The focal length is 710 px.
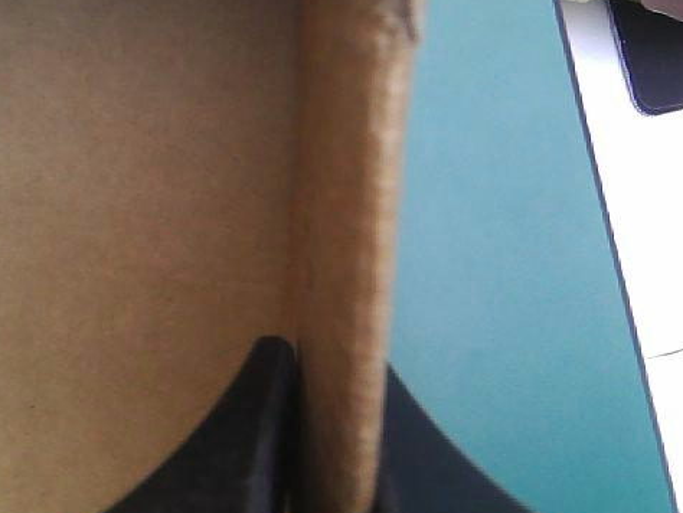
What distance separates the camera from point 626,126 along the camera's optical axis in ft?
1.226

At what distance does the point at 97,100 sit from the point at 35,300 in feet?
0.159

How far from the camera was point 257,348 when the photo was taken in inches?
4.46

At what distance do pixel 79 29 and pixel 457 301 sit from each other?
0.155 m

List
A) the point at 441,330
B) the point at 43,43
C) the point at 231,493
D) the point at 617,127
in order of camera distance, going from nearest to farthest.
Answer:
the point at 231,493
the point at 43,43
the point at 441,330
the point at 617,127

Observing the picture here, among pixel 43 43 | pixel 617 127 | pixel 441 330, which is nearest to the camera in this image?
pixel 43 43

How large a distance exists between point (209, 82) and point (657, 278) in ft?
0.974

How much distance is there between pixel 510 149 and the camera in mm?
257

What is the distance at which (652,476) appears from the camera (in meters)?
0.266

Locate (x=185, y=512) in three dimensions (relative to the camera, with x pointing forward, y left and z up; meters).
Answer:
(0.071, 0.015, -0.025)

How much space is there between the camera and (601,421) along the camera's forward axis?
0.862 ft

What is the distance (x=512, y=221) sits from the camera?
0.257 metres

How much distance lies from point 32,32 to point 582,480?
8.90 inches

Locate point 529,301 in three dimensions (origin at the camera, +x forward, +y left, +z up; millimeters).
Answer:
(258, -66, -16)

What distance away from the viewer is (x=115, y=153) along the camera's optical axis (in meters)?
0.158

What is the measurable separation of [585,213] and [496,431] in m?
0.084

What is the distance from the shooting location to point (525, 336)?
10.14 inches

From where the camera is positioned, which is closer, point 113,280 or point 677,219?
point 113,280

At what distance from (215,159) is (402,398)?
8.1 centimetres

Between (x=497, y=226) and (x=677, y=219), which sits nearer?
(x=497, y=226)

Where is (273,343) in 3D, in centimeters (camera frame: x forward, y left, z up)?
(11.5, 1.1, -1.4)

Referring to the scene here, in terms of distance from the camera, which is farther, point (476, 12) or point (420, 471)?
point (476, 12)

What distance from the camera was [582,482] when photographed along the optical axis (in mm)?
261
